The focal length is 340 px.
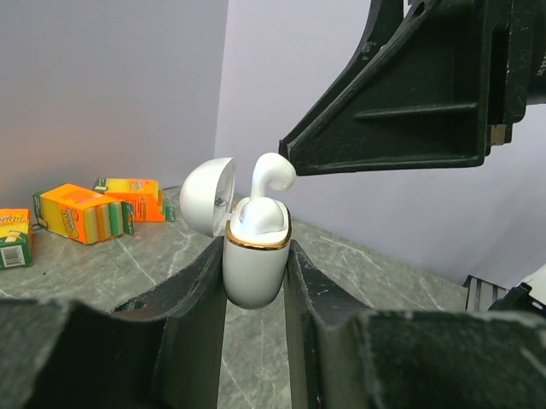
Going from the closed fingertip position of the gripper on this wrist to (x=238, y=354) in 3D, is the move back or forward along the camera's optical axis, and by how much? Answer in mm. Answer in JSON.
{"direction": "forward", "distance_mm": 286}

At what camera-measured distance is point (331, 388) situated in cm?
4.8

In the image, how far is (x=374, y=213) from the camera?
2.496 ft

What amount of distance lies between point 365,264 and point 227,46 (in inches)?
24.90

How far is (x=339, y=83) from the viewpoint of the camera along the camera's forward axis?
0.184 m

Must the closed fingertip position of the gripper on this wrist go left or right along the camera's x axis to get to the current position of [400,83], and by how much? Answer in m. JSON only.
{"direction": "right", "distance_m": 0.060}

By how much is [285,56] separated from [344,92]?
69.7 cm

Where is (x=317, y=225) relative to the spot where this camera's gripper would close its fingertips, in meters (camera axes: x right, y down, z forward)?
(0.122, 0.030, 0.701)

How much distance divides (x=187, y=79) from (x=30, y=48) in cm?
32.8

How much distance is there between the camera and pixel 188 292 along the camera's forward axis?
86 mm

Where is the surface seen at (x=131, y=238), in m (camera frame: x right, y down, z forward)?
(-0.270, 0.061, 0.641)

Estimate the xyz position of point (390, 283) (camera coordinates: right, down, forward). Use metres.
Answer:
(0.226, 0.146, 0.635)

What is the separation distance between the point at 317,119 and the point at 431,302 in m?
0.565

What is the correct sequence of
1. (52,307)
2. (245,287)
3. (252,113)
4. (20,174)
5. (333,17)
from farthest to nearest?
1. (252,113)
2. (333,17)
3. (20,174)
4. (245,287)
5. (52,307)

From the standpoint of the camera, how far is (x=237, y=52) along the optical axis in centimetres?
83.7

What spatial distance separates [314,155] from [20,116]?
63.4cm

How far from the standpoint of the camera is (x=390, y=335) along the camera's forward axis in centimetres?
3.3

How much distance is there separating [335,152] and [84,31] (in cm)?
65.3

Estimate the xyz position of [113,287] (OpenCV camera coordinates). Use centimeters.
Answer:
(-24.5, 12.5, 51.2)

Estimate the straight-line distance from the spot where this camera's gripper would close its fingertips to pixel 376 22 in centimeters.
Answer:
13.7

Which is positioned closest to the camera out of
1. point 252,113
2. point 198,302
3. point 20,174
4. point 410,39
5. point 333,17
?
point 198,302

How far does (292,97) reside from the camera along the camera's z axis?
0.791 m

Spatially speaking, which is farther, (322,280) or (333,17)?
(333,17)

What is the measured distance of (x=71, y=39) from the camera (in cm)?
58.7

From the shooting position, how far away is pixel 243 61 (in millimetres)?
835

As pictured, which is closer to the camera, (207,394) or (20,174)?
(207,394)

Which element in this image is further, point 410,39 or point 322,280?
point 410,39
